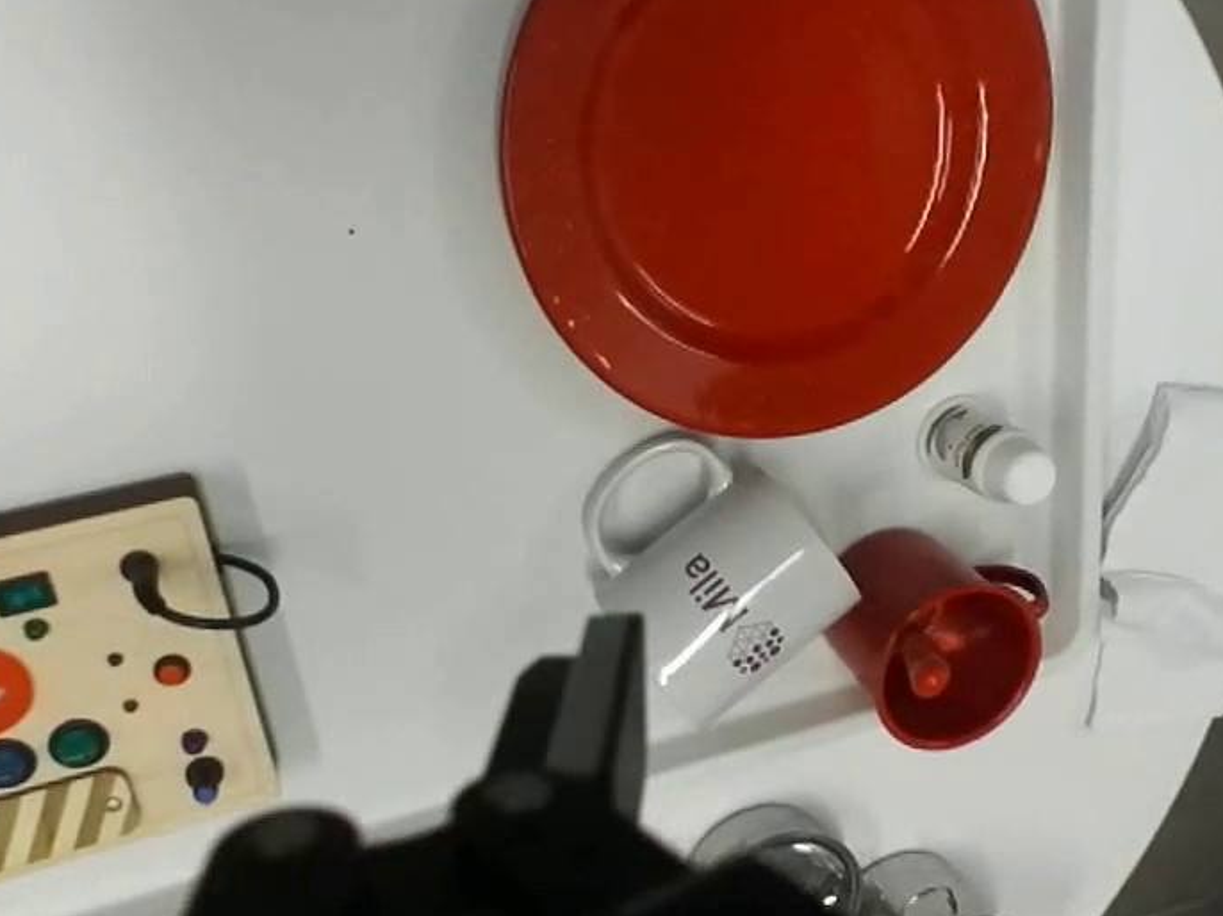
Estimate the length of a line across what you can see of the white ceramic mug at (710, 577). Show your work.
Actual size: about 12.2 cm
Edges: (617, 460), (779, 663)
Size in the image = sqrt((779 - 617)^2 + (663 - 460)^2) = 260 px
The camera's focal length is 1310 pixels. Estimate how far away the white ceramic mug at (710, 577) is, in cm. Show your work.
Distance = focal length * actual size / size in the image = 1310 * 12.2 / 260 = 61.5 cm
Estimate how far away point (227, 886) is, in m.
0.101
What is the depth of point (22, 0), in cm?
45.8
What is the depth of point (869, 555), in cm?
65.9
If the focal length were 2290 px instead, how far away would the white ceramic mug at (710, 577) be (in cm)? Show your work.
Distance = focal length * actual size / size in the image = 2290 * 12.2 / 260 = 107.5 cm
